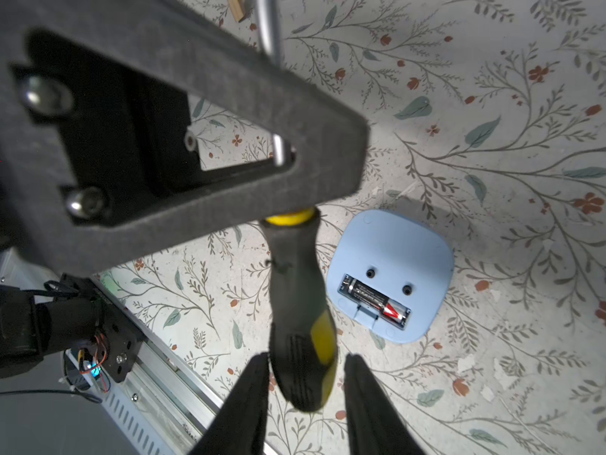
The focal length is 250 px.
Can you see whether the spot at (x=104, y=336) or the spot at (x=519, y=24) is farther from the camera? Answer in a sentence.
The spot at (x=104, y=336) is more distant.

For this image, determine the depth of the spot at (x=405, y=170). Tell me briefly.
241 mm from the camera.

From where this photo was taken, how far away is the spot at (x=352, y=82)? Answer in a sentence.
That's 268 mm.

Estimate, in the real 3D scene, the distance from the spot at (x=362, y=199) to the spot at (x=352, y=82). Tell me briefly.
119 mm

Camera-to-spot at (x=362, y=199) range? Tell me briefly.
Close to 255 mm.

